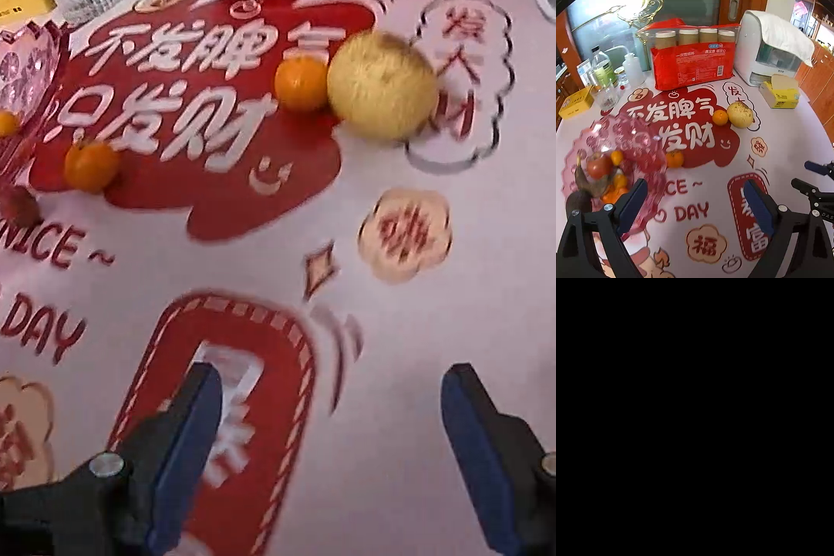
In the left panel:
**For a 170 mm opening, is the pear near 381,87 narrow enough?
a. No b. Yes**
b

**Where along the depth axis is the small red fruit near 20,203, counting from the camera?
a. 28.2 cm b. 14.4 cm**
a

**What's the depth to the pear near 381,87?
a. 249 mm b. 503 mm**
a

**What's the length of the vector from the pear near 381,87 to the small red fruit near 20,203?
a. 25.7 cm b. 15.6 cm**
a

